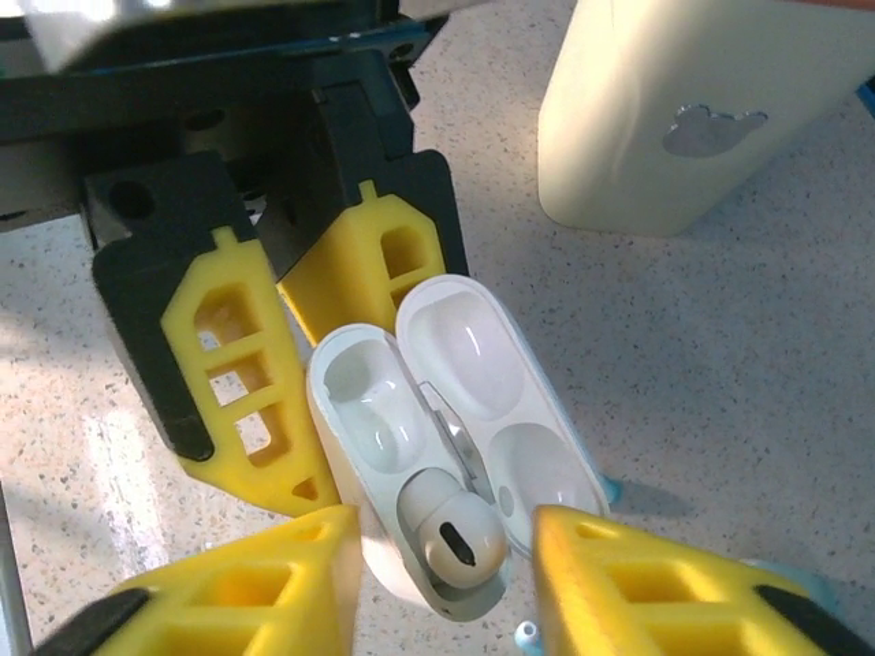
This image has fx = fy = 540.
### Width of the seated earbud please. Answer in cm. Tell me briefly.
The seated earbud: about 1.4 cm.

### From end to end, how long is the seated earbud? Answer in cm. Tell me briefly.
Best guess, 2.2 cm.

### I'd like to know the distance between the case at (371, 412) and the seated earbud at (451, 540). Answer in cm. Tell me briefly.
Around 2.9 cm.

